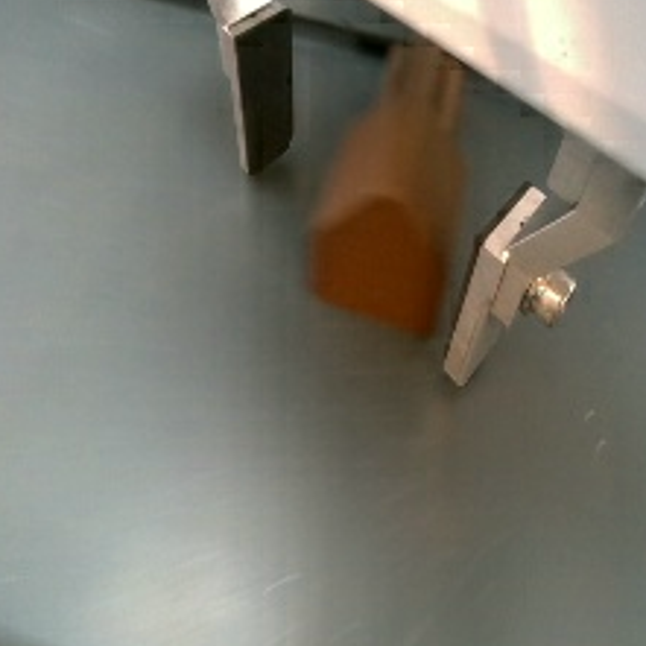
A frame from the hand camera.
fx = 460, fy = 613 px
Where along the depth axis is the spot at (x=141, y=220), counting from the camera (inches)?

approx. 6.2 inches

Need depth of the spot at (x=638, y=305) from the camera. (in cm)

approx. 15.1 centimeters

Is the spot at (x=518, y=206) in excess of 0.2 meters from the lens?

no

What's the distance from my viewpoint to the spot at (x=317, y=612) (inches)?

approx. 4.0 inches

